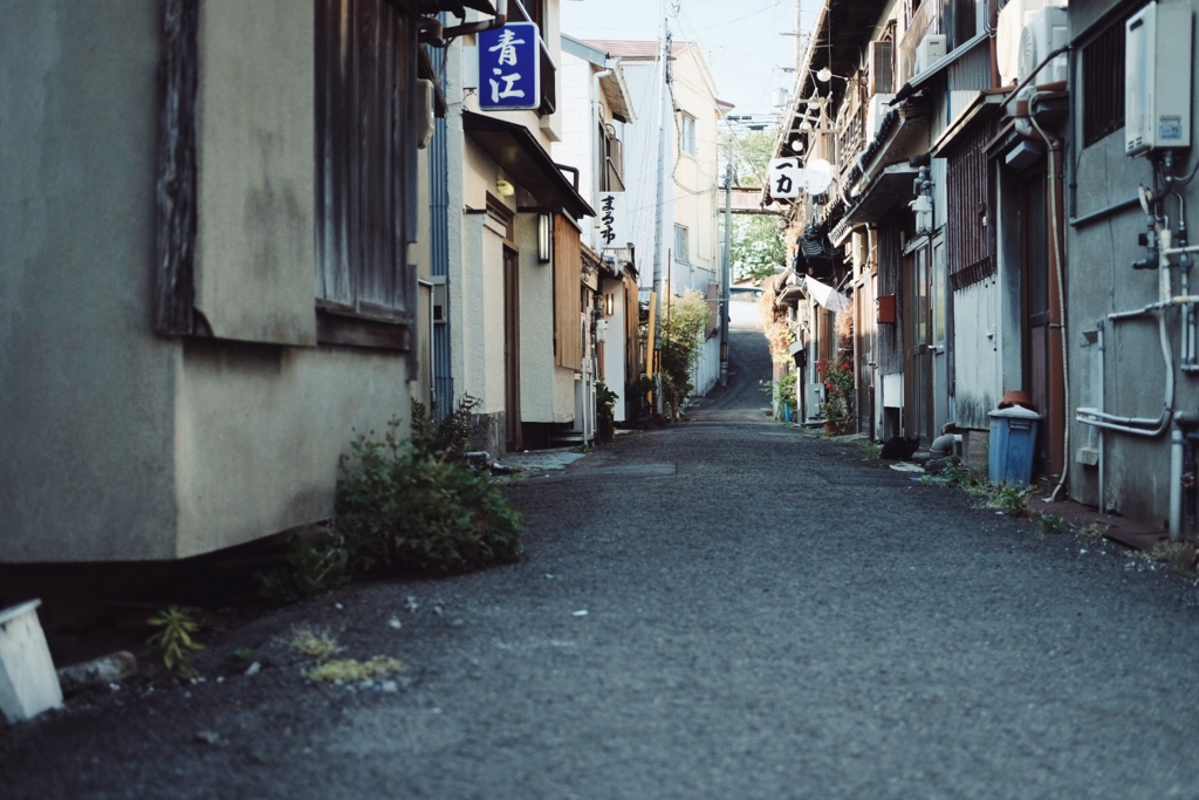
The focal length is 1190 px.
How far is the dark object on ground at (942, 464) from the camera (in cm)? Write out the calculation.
Edges: (923, 467), (961, 462)
Real size ≈ 36.4 cm
Size in pixels = sqrt((961 - 923)^2 + (467 - 462)^2) = 38 px
Depth = focal length * real size / size in pixels = 1190 * 36.4 / 38 = 1139.9 cm
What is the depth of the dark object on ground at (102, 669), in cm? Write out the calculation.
Edges: (59, 683), (136, 660)
Real size ≈ 26.1 cm
Size in pixels = sqrt((136 - 59)^2 + (683 - 660)^2) = 80 px
Depth = focal length * real size / size in pixels = 1190 * 26.1 / 80 = 388.2 cm
